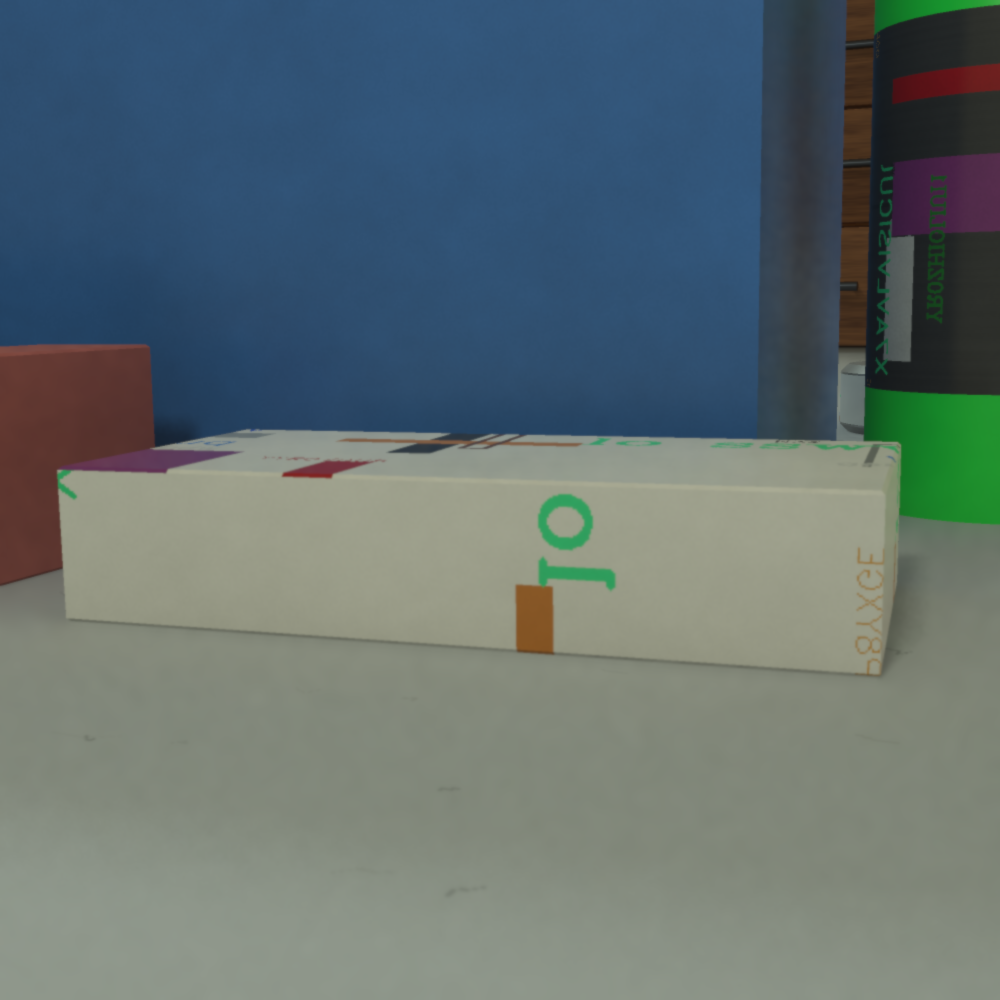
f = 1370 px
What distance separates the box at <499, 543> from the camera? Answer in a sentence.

It's about 10.9 inches away.

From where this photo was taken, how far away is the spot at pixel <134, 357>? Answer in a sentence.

The camera is 15.6 inches from the spot at pixel <134, 357>.

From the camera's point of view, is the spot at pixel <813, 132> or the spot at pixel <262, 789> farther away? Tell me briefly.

Probably the spot at pixel <813, 132>.

